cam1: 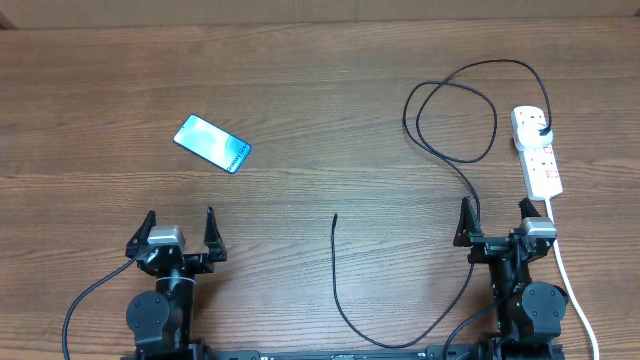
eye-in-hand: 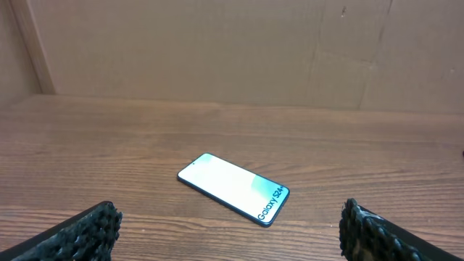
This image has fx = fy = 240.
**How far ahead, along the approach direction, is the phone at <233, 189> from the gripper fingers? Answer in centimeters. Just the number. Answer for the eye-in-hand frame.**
19.4

